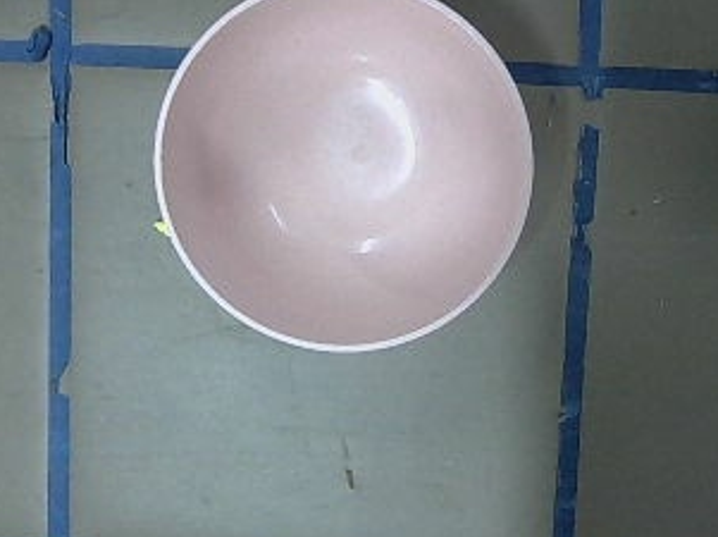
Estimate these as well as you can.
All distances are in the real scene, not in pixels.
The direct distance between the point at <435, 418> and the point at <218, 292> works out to 13.3 centimeters.
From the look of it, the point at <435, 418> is 52.4 centimeters from the camera.
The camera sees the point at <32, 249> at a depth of 52.6 centimeters.
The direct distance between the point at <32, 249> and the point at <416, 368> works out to 18.6 centimeters.
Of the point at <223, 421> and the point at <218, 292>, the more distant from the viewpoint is the point at <223, 421>.
